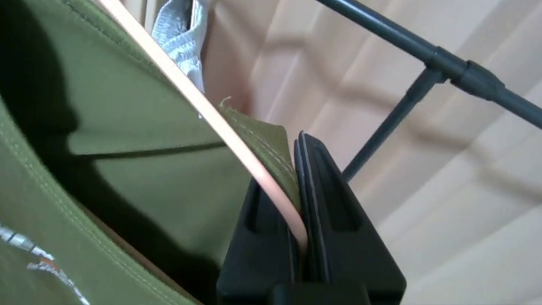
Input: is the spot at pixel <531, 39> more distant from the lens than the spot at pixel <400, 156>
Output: No.
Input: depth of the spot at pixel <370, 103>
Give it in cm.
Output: It's about 60 centimeters away.
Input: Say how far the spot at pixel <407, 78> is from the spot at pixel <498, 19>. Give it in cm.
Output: Around 15 centimeters.
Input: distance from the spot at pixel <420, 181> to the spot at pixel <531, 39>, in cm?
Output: About 34 centimeters, straight-line.
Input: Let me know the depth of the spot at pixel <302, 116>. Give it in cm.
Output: Roughly 69 centimeters from the viewpoint.
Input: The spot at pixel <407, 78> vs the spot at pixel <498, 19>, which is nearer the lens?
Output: Pretty sure it's the spot at pixel <498, 19>.
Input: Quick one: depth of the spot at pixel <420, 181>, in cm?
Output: It's 68 centimeters away.
